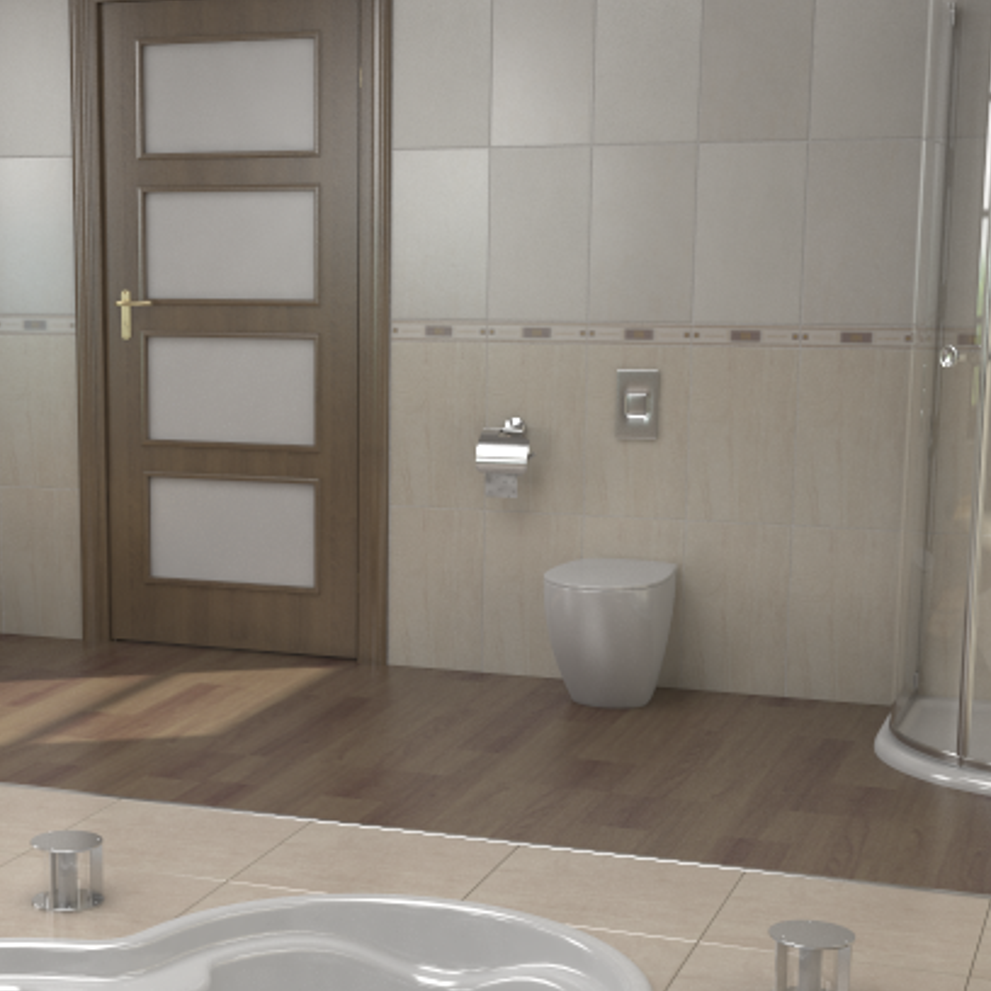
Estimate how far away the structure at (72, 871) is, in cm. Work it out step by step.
Endpoints: (68, 829), (68, 912)
Actual size ≈ 17.1 cm
Apparent size = 912 - 829 = 83 px
Focal length ≈ 2150 px
Distance = focal length * actual size / apparent size = 2150 * 17.1 / 83 = 443.0 cm
